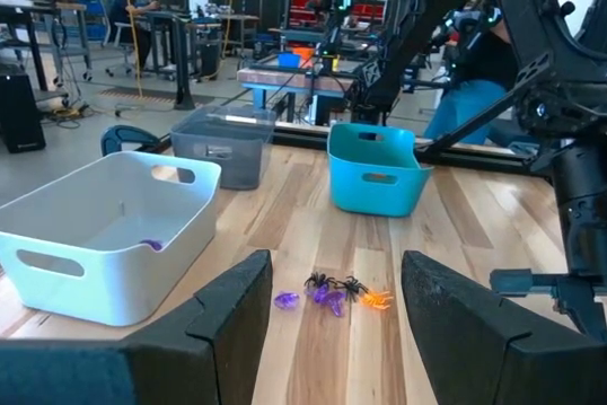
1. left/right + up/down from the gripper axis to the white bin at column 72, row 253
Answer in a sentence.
Aligning the claw with the white bin at column 72, row 253 in the gripper's own frame takes 181 mm to the left and 67 mm down.
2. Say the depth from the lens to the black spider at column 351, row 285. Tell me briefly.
372 mm from the camera.
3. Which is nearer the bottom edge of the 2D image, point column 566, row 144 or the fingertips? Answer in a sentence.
The fingertips are nearer the bottom of the 2D image than point column 566, row 144.
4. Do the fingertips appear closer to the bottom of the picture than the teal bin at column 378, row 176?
Yes.
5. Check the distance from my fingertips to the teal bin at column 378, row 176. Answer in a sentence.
It's 407 mm.
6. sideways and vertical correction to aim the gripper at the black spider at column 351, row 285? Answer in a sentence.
Translate 34 mm to the right and 148 mm down.
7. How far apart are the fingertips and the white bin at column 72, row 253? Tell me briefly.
238 mm from the fingertips.
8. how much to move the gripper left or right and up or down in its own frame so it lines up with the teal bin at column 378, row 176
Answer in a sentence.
In gripper coordinates, pointing the fingers straight at the teal bin at column 378, row 176 calls for a shift of 86 mm to the right and 77 mm down.
